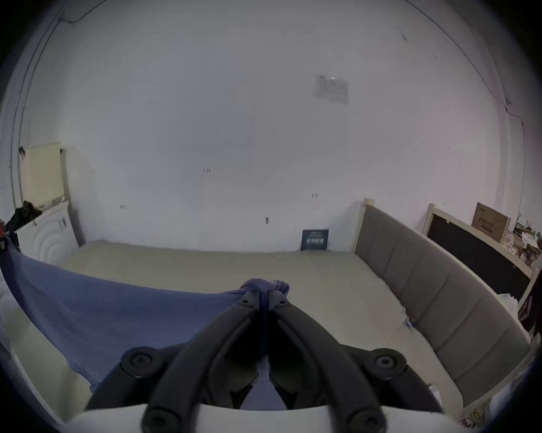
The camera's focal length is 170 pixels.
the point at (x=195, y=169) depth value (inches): 33
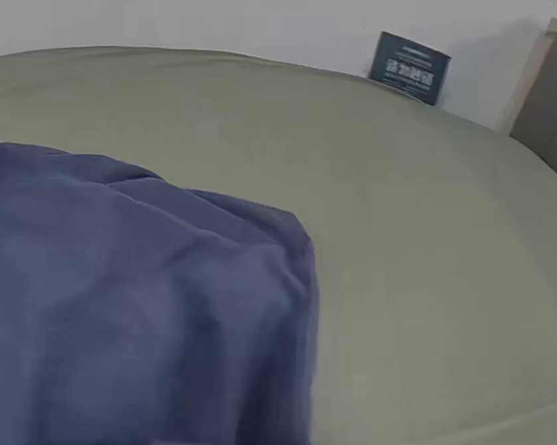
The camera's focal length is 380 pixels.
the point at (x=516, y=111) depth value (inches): 32
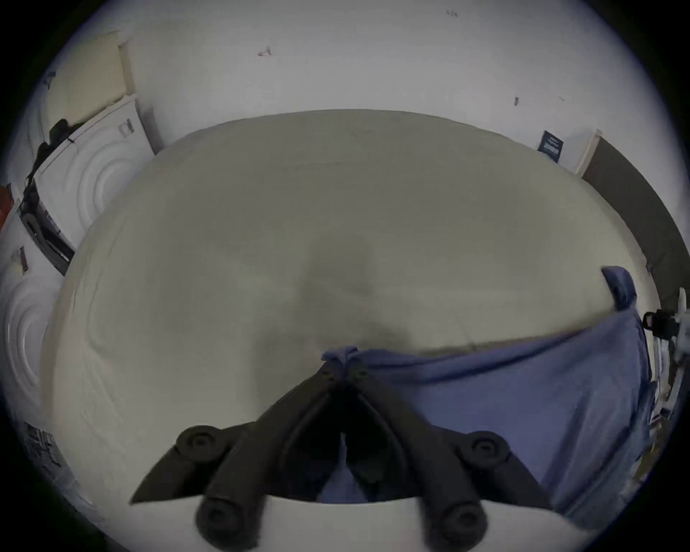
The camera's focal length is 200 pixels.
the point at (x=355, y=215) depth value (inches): 8
